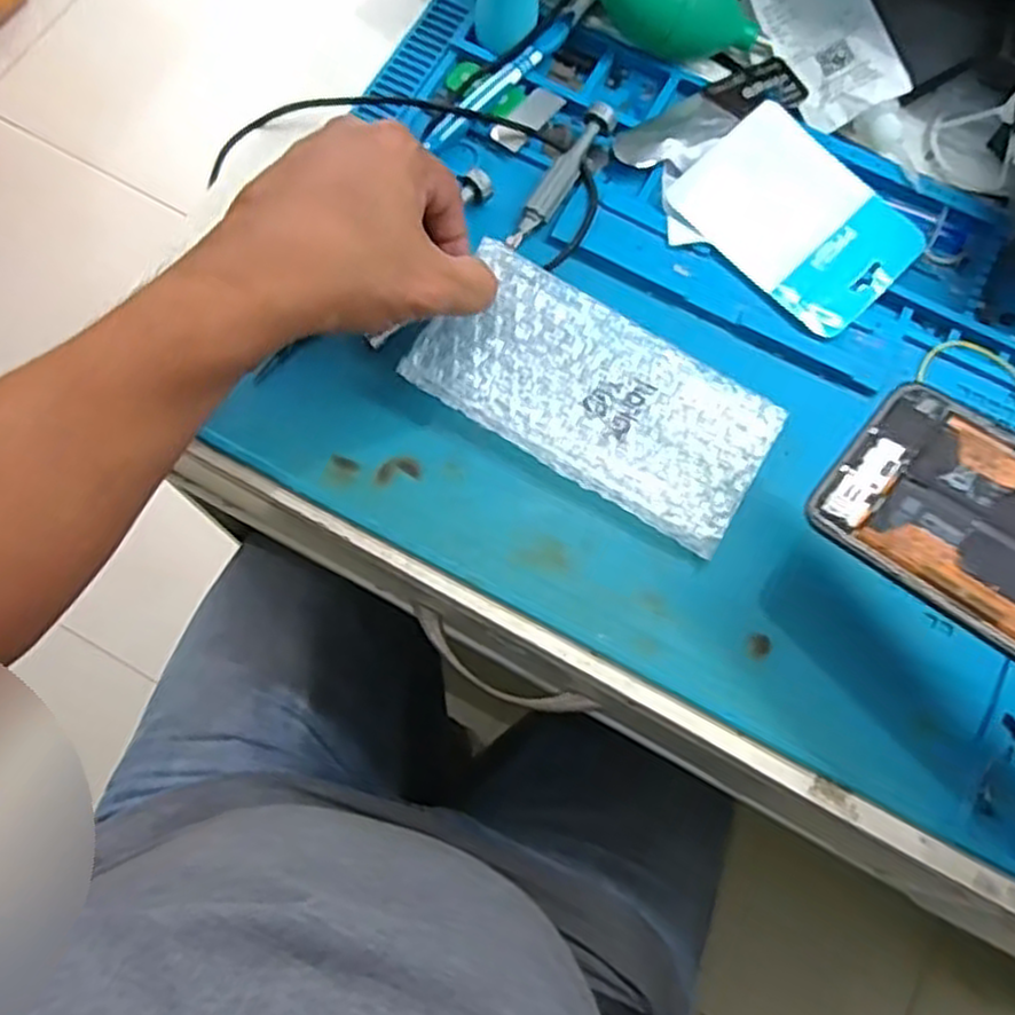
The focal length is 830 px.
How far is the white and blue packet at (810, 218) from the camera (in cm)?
44.8
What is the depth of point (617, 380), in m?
0.395
